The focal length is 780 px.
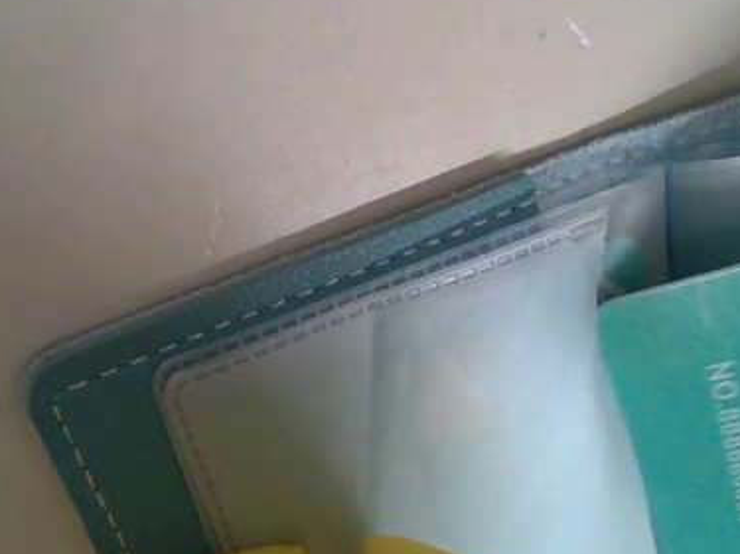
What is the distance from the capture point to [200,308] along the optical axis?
0.248ft

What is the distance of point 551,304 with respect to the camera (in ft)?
0.291

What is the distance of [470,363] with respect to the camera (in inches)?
3.45

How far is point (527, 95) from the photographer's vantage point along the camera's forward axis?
0.279 feet

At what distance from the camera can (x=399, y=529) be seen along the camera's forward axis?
0.092 m

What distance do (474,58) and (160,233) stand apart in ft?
0.120

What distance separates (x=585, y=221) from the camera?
0.289ft

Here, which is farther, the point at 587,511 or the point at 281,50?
the point at 587,511

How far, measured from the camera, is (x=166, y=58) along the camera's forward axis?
0.218 ft

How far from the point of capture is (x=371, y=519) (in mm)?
91

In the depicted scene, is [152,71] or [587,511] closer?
[152,71]

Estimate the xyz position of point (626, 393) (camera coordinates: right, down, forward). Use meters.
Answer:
(0.029, 0.013, 0.091)

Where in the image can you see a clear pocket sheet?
[468, 405]

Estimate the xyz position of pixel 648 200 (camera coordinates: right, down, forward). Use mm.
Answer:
(31, -9, 91)

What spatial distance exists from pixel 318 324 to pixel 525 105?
33mm

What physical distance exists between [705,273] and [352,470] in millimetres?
47
